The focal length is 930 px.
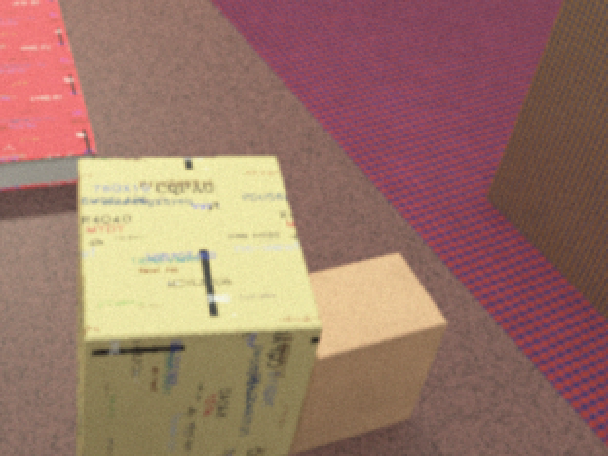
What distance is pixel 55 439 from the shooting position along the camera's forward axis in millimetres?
445

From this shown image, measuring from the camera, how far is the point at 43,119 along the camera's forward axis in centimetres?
57.0

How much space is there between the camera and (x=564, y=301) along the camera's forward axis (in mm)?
1889

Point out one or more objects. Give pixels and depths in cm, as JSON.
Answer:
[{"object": "box", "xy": [367, 349], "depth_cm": 42.1}]

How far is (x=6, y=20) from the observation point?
639mm

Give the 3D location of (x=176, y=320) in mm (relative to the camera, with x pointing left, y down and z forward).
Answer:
(36, 26, 259)

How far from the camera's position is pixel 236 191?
30.0cm

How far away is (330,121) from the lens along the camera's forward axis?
85.86 inches

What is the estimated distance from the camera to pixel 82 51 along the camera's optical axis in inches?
26.28

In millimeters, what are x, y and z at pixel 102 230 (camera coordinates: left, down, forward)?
(61, 1, 279)

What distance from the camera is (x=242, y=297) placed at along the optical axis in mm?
269
